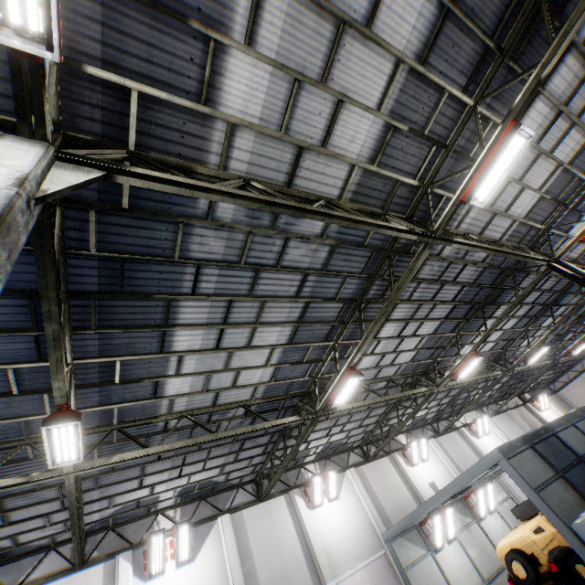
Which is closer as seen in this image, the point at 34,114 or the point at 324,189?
the point at 34,114

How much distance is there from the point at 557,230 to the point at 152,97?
15.1 meters

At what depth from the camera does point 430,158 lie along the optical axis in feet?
23.4

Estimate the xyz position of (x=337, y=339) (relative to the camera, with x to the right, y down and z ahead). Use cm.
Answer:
(158, 164, 1019)

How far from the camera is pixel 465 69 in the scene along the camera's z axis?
6.07 m

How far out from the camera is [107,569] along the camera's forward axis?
37.1 ft

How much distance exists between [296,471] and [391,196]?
16054 millimetres

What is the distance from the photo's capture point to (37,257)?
400cm

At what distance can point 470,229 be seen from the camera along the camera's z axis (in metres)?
9.61

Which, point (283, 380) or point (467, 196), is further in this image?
point (283, 380)

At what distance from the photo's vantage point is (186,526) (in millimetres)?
12297

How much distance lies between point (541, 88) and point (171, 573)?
20165 mm

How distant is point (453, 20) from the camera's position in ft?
17.7

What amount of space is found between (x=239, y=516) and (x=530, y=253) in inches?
680

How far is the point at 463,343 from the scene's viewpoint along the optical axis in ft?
51.6

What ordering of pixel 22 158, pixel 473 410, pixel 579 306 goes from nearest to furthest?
pixel 22 158 < pixel 579 306 < pixel 473 410

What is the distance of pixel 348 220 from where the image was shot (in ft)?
19.0

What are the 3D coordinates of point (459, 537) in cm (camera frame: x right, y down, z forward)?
(854, 1251, 1497)

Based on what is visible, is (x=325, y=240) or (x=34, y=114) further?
(x=325, y=240)

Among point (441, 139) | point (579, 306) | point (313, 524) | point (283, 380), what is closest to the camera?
point (441, 139)

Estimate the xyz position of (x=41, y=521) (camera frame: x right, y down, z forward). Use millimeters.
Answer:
(-8699, 7938, 10141)

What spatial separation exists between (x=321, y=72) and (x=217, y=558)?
17.5m

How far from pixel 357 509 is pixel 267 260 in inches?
643
